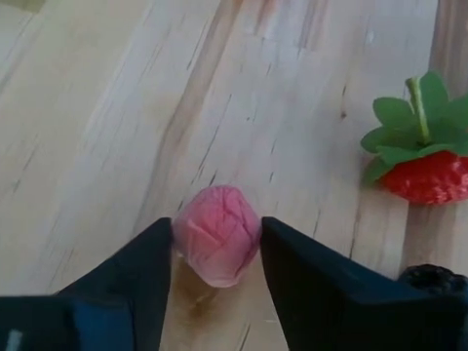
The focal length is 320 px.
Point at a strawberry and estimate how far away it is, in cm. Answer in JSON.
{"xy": [437, 175], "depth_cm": 10.1}
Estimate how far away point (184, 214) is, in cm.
10.2
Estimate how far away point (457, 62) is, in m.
0.133
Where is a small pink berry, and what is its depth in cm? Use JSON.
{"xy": [215, 234], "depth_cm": 9.5}
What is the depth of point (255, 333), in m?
0.105
